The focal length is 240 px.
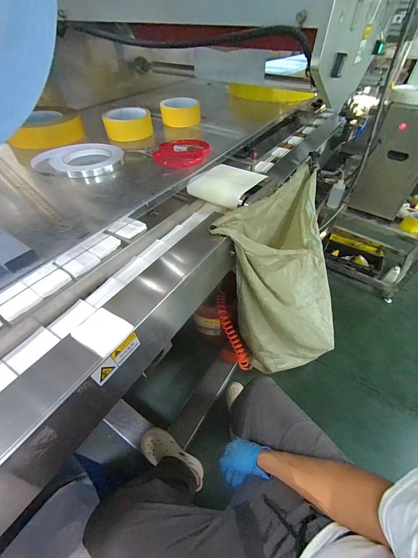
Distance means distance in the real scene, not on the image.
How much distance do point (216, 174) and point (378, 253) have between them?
5.248 feet

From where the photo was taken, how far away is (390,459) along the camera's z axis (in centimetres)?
111.6

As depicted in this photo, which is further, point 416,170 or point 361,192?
point 361,192

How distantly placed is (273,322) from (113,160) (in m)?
0.768

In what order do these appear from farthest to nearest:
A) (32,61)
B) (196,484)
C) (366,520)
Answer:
(196,484)
(366,520)
(32,61)

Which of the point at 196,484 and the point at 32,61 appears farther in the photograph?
the point at 196,484

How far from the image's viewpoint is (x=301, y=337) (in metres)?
1.034

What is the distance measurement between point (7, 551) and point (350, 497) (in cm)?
76.9

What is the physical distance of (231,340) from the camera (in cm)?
117.5

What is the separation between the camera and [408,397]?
1189 millimetres

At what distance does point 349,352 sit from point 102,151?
1.521 m

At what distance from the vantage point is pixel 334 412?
128.8 cm

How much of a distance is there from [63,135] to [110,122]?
0.101 meters

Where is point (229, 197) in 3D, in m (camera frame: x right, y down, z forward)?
(0.065, -0.258, 0.776)

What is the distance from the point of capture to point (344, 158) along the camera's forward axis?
234.5cm

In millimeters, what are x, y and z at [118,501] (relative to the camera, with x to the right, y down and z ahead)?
(-188, 462, 490)

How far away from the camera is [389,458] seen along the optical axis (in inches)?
43.99

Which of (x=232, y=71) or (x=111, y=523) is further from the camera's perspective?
(x=232, y=71)

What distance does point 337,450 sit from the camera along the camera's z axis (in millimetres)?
522

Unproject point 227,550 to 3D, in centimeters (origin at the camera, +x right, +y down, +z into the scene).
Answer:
(3.6, 52.3, 44.6)

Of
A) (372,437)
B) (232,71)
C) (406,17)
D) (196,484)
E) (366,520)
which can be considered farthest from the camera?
(372,437)

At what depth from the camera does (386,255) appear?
180.0 cm

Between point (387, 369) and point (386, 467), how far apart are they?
464 mm
